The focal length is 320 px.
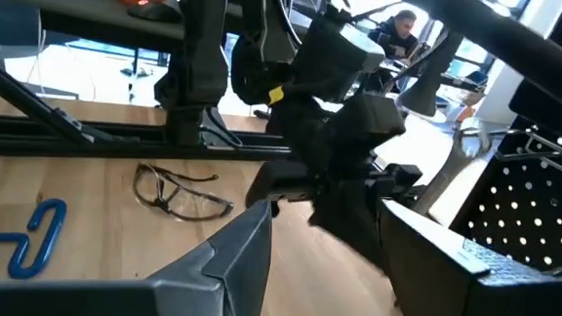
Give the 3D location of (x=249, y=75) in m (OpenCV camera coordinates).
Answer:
(-0.033, -0.088, 0.340)

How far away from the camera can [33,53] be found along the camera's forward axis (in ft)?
5.078

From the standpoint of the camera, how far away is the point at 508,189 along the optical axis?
31.5 cm

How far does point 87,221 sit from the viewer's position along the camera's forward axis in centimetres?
36.1

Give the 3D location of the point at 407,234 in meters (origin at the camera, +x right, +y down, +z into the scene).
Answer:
(0.033, 0.020, 0.081)

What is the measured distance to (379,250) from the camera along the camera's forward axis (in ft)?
0.794

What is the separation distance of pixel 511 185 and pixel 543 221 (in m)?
0.043

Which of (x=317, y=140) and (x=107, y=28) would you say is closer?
(x=317, y=140)

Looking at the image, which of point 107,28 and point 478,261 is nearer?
point 478,261

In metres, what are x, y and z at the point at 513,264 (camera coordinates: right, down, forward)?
(0.047, 0.022, 0.061)

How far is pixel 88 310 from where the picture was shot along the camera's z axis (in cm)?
3.7

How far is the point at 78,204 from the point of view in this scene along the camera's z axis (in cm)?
38.0

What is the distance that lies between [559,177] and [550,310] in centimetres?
32.1

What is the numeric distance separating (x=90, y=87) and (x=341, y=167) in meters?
2.307

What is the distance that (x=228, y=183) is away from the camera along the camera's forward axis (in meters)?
0.490

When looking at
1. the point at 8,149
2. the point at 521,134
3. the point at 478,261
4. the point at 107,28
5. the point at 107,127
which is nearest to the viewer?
the point at 478,261

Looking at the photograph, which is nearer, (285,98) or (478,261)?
(478,261)

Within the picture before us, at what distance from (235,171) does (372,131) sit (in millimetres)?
315

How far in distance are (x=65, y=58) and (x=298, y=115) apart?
2.746m

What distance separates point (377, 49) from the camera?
0.942 feet

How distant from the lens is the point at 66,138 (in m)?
0.439

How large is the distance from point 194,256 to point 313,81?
0.252 metres

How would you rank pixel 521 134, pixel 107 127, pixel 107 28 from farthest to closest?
pixel 107 28 → pixel 107 127 → pixel 521 134
